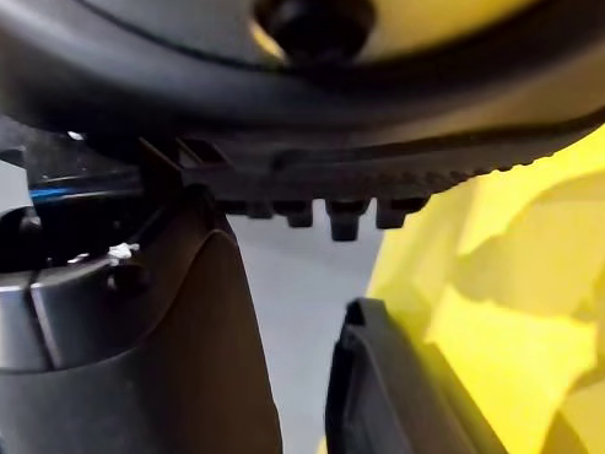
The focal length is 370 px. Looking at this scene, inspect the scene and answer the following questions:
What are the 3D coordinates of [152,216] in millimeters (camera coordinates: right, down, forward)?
(-25, -2, 61)

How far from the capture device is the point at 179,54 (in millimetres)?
47

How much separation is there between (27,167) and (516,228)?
18.0 cm

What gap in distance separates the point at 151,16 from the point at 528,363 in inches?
6.28

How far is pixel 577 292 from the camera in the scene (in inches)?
5.18

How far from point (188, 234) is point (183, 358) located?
21 mm

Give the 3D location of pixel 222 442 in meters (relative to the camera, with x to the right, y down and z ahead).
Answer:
(-0.015, 0.040, 0.066)

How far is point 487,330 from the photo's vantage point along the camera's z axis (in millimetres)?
167

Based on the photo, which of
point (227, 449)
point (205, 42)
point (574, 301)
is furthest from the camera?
point (574, 301)

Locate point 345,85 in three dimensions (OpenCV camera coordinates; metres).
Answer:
(0.006, -0.019, 0.052)

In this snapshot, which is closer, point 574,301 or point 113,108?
point 113,108

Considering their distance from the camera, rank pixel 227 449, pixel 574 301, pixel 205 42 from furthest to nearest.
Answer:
pixel 574 301 > pixel 227 449 > pixel 205 42

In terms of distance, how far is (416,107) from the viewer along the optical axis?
2.15 inches

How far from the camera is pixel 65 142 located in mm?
59

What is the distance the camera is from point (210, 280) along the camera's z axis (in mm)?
69

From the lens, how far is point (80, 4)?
43 mm

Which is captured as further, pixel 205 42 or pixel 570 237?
pixel 570 237

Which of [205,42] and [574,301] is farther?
[574,301]

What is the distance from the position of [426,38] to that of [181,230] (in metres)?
0.045

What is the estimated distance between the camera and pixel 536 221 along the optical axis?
161mm

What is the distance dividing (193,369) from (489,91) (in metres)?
0.062

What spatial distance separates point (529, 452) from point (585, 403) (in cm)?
2.8

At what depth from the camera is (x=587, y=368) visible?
0.119 meters
